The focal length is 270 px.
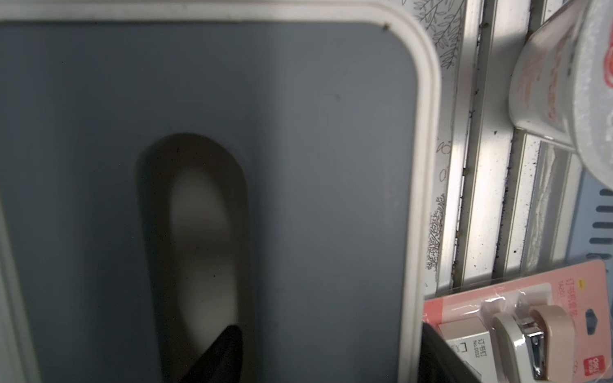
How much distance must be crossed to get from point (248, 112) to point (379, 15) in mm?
36

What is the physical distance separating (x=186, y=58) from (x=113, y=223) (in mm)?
43

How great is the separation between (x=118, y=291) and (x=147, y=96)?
0.049 meters

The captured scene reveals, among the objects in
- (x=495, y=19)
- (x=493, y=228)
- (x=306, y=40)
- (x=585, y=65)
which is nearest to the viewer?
(x=306, y=40)

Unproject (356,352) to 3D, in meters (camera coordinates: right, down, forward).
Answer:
(0.014, 0.040, 0.075)

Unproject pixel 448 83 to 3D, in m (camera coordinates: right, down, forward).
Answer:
(0.091, -0.065, 0.168)

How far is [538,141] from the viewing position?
0.564 feet

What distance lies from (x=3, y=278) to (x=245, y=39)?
8.6cm

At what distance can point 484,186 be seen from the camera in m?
0.183

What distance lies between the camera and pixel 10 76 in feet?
0.224

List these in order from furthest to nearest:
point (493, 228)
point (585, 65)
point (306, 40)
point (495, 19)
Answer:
point (493, 228) → point (495, 19) → point (585, 65) → point (306, 40)

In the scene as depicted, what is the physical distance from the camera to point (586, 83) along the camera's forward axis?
82 mm

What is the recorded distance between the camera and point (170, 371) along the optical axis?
0.277 feet

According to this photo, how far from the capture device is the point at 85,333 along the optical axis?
0.082m

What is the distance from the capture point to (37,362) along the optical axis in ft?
0.279

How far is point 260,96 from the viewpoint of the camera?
0.212 feet

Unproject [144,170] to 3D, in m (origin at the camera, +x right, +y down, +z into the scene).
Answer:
(-0.040, -0.005, 0.072)

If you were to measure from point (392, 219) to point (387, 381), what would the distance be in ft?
0.144

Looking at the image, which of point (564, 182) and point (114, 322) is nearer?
point (114, 322)

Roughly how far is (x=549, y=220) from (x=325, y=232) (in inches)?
7.90

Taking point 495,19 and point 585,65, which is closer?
point 585,65

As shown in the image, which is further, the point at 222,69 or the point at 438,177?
the point at 438,177

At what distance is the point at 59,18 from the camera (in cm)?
6.4
